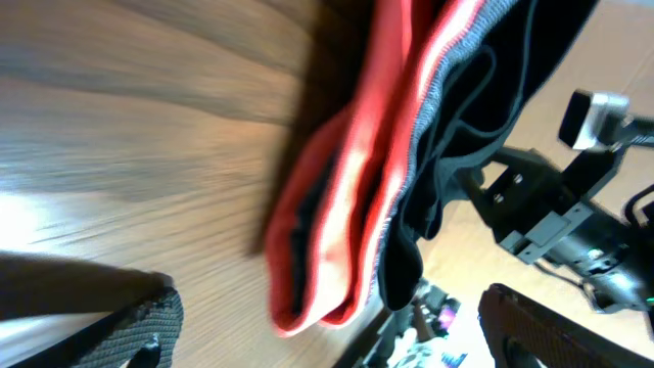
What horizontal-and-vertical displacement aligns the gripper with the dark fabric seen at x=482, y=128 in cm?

Right by 6.5 cm, then up by 3.3 cm.

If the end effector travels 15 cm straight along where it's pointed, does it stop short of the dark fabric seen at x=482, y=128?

No.

